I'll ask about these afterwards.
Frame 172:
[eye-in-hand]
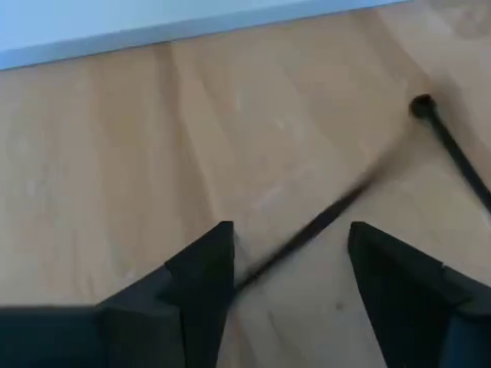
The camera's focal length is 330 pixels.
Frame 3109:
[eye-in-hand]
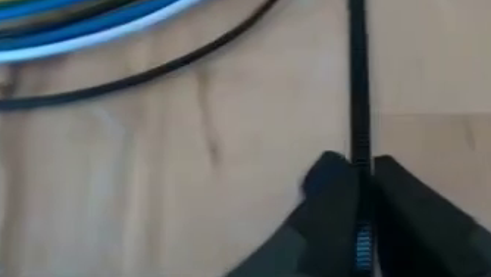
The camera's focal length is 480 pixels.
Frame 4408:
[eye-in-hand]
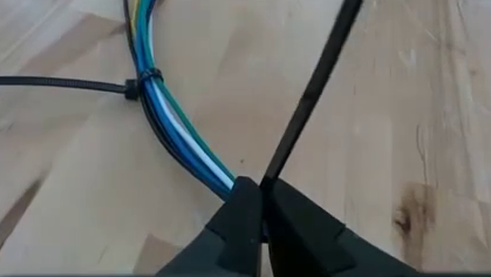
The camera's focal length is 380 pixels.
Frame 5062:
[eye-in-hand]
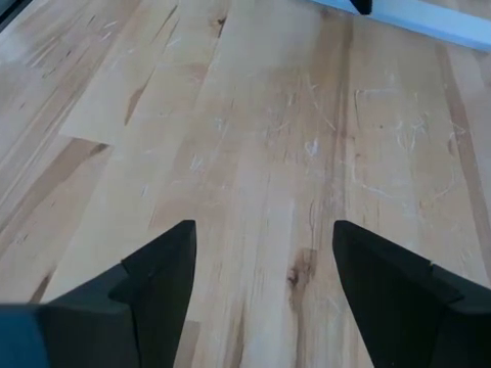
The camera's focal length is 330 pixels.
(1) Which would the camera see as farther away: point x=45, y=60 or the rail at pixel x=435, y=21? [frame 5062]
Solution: rail at pixel x=435, y=21
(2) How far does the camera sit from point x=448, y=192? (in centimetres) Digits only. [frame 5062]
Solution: 25.2
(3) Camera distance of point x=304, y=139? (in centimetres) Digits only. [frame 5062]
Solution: 26.2
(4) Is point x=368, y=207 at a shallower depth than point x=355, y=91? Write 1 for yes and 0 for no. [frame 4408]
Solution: 1
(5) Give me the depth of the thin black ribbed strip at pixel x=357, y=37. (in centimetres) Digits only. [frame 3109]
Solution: 11.8
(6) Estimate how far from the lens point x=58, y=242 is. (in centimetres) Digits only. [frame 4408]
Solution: 12.6
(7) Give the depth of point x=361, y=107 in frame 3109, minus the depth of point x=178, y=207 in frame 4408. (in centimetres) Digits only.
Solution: -2.9
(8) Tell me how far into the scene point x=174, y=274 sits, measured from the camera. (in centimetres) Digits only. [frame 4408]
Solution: 5.7
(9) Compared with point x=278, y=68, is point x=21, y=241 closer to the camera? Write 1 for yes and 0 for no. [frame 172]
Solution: 1
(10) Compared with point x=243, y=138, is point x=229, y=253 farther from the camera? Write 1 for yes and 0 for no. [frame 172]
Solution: 0
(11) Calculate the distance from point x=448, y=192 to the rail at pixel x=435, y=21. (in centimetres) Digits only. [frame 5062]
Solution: 22.6
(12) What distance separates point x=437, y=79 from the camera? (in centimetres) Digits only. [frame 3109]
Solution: 11.4
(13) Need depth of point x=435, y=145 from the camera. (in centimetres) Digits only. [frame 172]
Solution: 11.9
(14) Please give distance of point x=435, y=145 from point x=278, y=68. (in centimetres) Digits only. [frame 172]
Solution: 7.0
